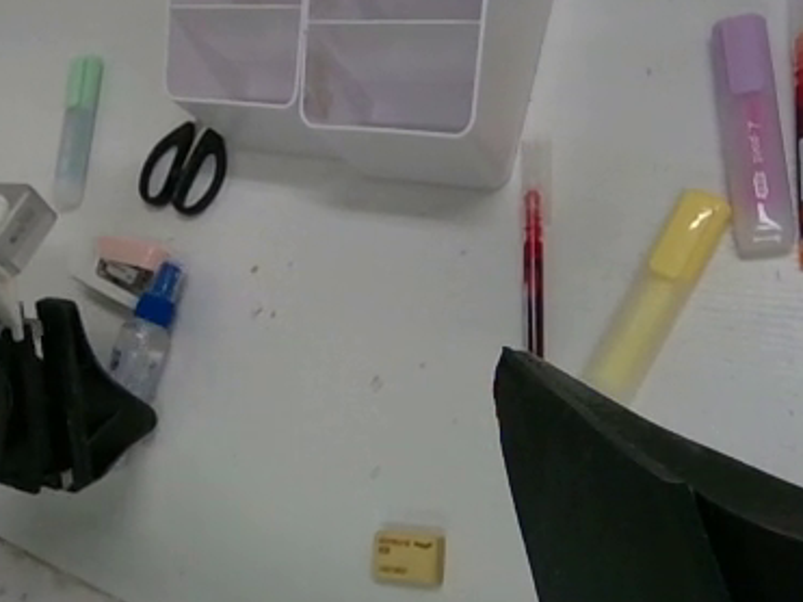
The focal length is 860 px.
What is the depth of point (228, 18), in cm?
47.9
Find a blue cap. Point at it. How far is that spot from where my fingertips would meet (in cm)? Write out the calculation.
Where the fingertips would meet: at (248, 374), depth ≈ 14.9 cm
Blue cap: at (156, 306), depth ≈ 51.6 cm
Forward = object depth − fingertip depth = 51.6 − 14.9 = 36.7 cm
Right of the fingertips ≈ -6.8 cm
Down from the fingertips ≈ 0.7 cm
Straight-line distance = √(forward² + right² + down²) = √(36.7² + (-6.8)² + 0.7²) = 37.3 cm
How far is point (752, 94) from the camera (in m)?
0.390
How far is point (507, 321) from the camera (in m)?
0.431
